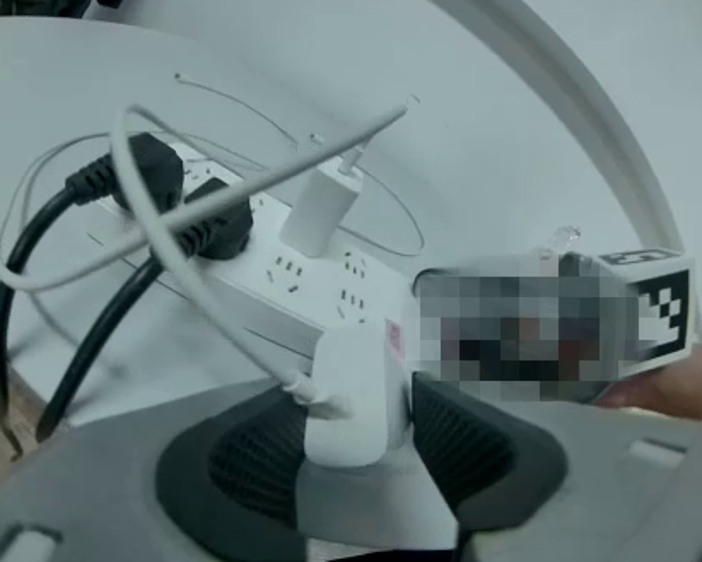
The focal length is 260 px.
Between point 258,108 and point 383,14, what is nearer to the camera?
point 258,108

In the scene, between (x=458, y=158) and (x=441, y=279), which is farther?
(x=458, y=158)

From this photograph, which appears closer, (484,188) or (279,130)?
(279,130)

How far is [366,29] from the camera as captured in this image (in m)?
0.722

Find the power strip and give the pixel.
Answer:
(306, 279)

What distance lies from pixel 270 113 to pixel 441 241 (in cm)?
41.5

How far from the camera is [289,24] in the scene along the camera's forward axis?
0.746 m

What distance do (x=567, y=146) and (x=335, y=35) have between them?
1.069 metres

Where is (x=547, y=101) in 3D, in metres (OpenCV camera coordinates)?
(0.783, -0.701, 0.717)

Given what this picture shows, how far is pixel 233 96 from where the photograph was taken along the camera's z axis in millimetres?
371

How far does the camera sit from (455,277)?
0.190m

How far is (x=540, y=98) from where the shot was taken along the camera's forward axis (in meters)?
0.717

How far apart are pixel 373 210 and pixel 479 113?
0.843 meters

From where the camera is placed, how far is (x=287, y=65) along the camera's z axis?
846mm

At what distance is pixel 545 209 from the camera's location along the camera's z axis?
0.953 metres

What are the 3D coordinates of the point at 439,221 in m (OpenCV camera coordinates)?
(0.218, -0.146, 0.598)

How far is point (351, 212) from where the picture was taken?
0.324 metres

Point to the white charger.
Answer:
(347, 371)

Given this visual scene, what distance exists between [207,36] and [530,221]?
5.697 ft
